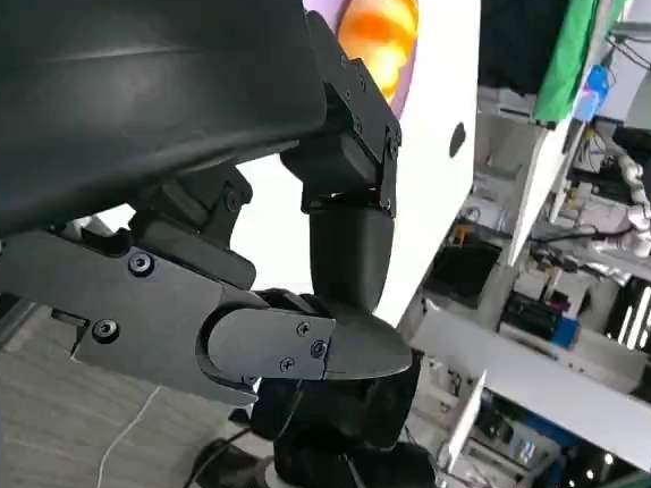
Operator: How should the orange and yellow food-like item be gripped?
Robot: Gently, without squeezing hard
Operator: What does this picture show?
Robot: A black robotic gripper is seen up close beside a white table holding a bread-like item on a purple plate, with a cluttered workspace in the background.
Operator: Depth check: is pixel column 525, row 26 in front of the plated bread near column 380, row 25 from the camera's point of view?
Robot: No
Operator: Find which of pixel column 405, row 262 and pixel column 518, row 106 lies farther from the camera.
Robot: Pixel column 518, row 106
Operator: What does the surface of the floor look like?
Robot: It is greyish with a streaky, wood-like grain.
